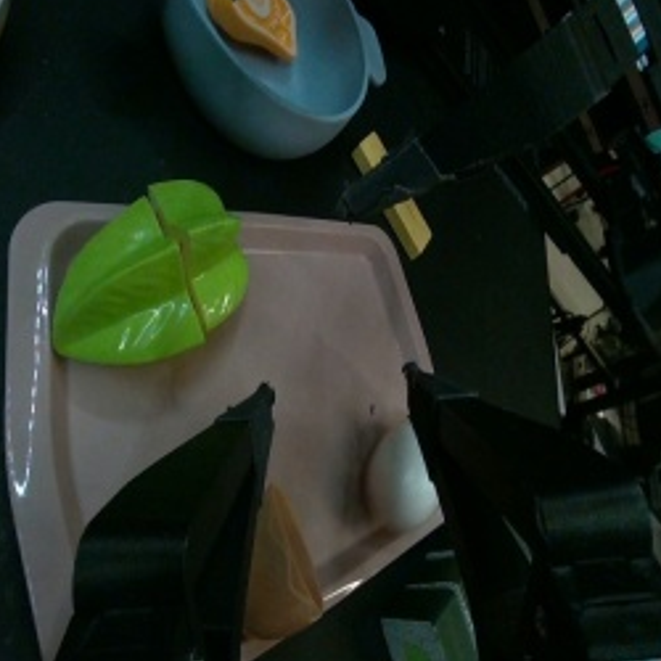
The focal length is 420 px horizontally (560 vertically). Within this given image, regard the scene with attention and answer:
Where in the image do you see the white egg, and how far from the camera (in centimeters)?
[395, 474], 23.0 centimeters

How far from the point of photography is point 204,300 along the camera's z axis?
18.2 cm

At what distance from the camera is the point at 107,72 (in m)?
0.219

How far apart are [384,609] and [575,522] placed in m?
0.187

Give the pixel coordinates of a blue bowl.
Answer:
(260, 85)

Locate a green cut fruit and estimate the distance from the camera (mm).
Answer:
(154, 268), 163 mm

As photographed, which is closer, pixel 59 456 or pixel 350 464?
pixel 59 456

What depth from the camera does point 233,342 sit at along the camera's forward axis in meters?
0.220

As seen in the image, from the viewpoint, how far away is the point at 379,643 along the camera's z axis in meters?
0.225

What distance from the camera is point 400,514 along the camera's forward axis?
228 millimetres

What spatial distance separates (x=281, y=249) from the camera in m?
0.259

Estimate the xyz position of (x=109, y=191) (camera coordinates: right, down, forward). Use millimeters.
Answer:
(-108, -51, 202)

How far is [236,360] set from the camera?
218mm

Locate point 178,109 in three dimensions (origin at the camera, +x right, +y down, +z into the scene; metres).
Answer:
(-0.089, -0.097, 0.241)

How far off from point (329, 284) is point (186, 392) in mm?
113

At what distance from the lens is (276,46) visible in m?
0.287

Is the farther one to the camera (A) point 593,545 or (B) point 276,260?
(B) point 276,260

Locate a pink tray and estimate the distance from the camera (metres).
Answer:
[326,268], 0.279 metres

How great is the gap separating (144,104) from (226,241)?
0.091 meters

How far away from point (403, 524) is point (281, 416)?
82 millimetres
